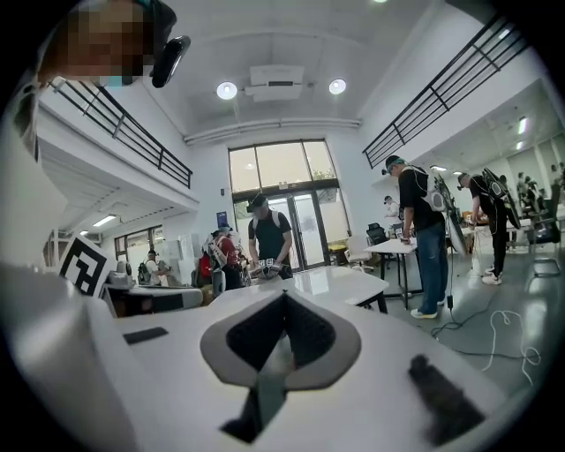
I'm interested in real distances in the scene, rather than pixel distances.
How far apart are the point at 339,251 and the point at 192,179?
526.9cm

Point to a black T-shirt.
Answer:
(264, 234)

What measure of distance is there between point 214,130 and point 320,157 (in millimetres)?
3846

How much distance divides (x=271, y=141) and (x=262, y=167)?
1186mm

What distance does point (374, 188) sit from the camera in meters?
4.252

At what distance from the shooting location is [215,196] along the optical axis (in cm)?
379.4

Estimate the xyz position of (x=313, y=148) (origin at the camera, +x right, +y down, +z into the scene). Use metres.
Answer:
(1.137, -2.940, 4.651)

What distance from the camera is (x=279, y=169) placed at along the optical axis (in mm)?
4389

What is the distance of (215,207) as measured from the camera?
3.753 metres

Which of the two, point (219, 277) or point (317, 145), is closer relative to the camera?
point (219, 277)

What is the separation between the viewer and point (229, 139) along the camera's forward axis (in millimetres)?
4078

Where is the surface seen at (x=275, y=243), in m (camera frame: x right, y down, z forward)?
(-0.099, 0.215, 1.564)

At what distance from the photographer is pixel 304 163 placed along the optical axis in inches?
177.32

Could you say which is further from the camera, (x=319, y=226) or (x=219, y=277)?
(x=319, y=226)

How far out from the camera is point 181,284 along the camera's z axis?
9.710 ft

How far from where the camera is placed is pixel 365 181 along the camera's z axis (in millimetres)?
4264

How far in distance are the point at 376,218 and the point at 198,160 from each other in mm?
6545
